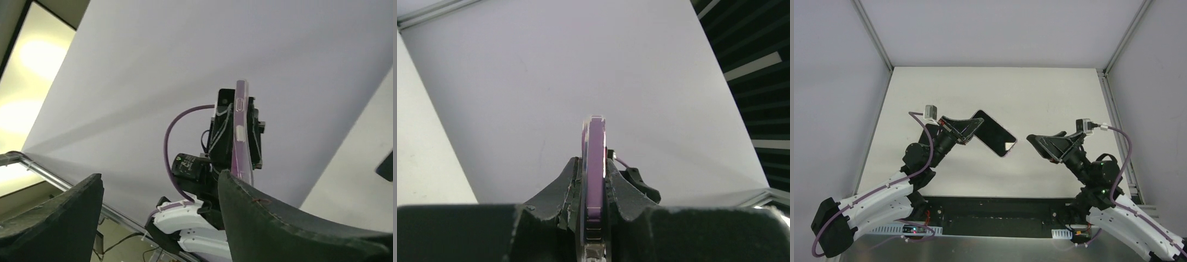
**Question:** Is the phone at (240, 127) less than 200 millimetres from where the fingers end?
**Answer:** Yes.

